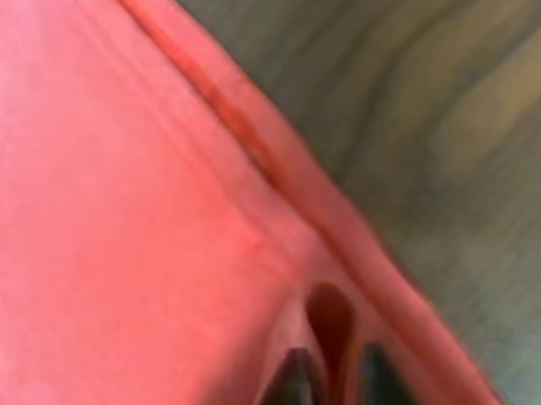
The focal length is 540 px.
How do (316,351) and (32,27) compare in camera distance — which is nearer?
(316,351)

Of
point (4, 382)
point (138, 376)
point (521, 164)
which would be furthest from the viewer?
point (4, 382)

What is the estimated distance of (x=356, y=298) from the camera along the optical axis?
6.78 inches

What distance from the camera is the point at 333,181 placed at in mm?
178

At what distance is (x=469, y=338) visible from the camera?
16.0 centimetres

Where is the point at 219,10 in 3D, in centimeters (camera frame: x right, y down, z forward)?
(-1.8, -7.0, 19.6)

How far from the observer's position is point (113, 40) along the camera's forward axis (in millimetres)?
210

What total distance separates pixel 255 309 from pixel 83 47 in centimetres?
12.1

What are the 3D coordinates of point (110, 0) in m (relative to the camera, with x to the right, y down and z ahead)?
(-0.061, -0.077, 0.212)

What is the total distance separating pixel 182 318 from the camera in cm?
19.5

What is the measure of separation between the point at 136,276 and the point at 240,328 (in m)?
0.044

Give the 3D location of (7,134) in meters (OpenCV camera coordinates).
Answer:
(-0.104, -0.027, 0.227)

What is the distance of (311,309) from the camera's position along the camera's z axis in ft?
0.582

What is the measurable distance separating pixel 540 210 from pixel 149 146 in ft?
0.448

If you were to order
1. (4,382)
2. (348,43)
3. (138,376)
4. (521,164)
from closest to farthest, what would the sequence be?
(521,164) → (348,43) → (138,376) → (4,382)

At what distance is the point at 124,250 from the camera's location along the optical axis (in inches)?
8.07

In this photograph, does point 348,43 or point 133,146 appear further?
point 133,146

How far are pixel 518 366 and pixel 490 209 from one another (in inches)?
1.88

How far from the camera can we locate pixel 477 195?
0.161 meters

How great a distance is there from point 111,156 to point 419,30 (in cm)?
12.1

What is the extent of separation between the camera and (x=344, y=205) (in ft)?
0.576

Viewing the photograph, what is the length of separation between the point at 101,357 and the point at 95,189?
63mm

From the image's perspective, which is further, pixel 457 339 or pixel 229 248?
pixel 229 248
